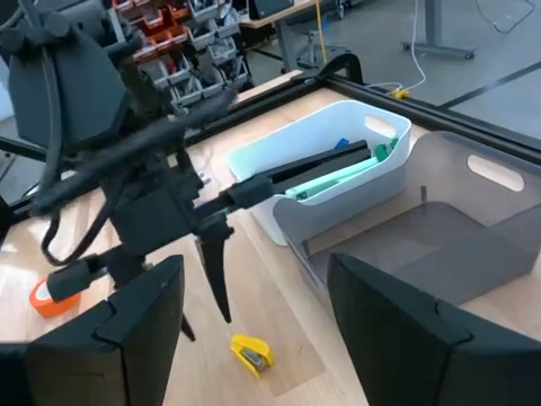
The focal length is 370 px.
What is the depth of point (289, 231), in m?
0.383
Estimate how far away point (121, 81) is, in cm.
19.7
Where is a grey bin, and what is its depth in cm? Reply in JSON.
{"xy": [452, 230], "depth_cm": 35.9}
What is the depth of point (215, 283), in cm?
28.8
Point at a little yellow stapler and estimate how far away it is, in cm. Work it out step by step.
Position in the image: (249, 349)
Edges: (236, 335), (267, 366)
Apparent size = √((267 − 236)² + (366 − 335)²) = 44 px
Physical size ≈ 3.7 cm
Distance from the camera = focal length × physical size / apparent size = 370 × 3.7 / 44 = 31.1 cm
